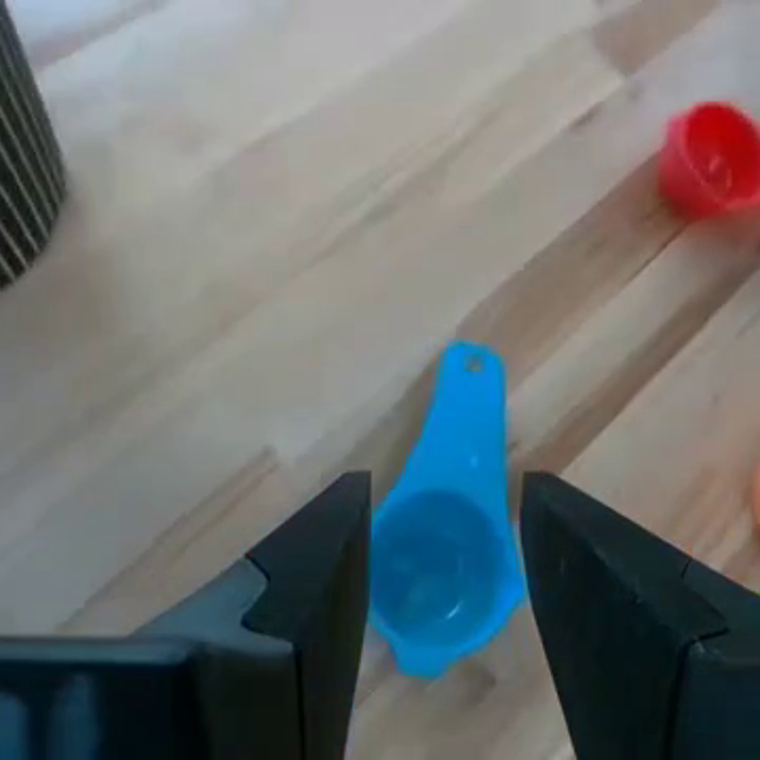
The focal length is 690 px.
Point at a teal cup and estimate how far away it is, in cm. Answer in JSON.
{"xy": [440, 560], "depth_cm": 29.5}
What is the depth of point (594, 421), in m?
0.34
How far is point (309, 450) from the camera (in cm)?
30.9
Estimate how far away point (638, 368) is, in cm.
35.3
